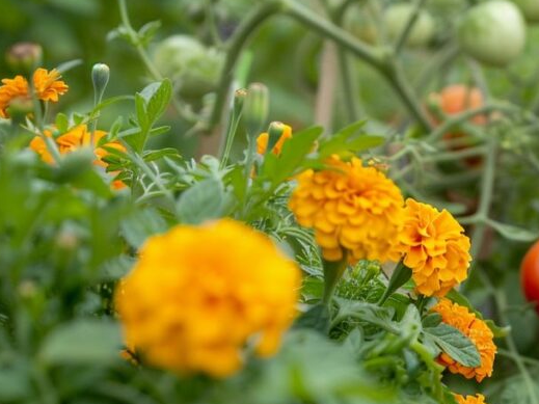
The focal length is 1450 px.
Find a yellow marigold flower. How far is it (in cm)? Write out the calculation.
Position in the image: (208, 298)
Edge pixels: (120, 319), (299, 274)
Apparent size = √((299 - 120)² + (319 - 274)²) = 185 px
True size ≈ 7.2 cm
Distance from the camera = focal length · true size / apparent size = 1450 · 7.2 / 185 = 56.4 cm
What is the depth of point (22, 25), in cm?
151.8
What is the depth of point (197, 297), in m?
0.563
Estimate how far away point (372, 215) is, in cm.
66.2
